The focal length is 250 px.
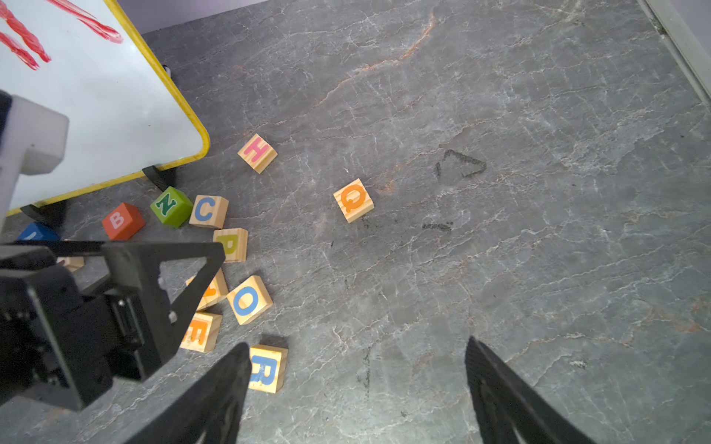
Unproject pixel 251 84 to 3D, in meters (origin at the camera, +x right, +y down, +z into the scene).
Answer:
(-0.135, -0.159, 0.320)

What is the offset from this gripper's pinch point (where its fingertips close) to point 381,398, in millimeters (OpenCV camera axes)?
(20, 89, 110)

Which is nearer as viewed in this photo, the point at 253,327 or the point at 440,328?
the point at 440,328

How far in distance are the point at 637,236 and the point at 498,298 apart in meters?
0.130

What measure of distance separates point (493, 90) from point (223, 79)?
0.334 metres

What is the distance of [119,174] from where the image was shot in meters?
0.270

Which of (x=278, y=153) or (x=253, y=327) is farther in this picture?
(x=278, y=153)

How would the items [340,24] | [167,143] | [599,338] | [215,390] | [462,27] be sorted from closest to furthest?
[215,390]
[599,338]
[167,143]
[462,27]
[340,24]

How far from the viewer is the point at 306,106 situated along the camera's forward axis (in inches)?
11.80

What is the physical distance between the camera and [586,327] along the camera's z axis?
0.200 meters

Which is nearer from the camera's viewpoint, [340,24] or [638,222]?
[638,222]

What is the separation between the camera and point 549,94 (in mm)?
263

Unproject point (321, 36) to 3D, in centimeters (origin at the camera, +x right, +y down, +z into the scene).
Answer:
(-4.6, -22.2, 32.8)

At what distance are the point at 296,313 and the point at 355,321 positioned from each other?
0.056 m

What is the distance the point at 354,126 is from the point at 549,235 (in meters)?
0.216

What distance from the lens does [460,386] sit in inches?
7.89

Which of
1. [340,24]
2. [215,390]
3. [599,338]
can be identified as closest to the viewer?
[215,390]

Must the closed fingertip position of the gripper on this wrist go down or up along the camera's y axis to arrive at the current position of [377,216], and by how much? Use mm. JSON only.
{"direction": "up", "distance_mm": 52}

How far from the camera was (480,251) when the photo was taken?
0.228m

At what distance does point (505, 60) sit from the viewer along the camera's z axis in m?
0.281

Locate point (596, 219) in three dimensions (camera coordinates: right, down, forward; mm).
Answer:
(214, 2, 222)

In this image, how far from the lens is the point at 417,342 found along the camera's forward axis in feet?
0.700

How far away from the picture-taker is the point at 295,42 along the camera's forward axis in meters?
0.331

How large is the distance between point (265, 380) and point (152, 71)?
0.864 feet

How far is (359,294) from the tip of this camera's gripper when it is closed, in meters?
0.137

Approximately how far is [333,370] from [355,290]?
0.215 feet

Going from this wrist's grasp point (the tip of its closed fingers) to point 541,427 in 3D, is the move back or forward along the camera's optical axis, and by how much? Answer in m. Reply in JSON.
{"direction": "back", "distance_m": 0.038}
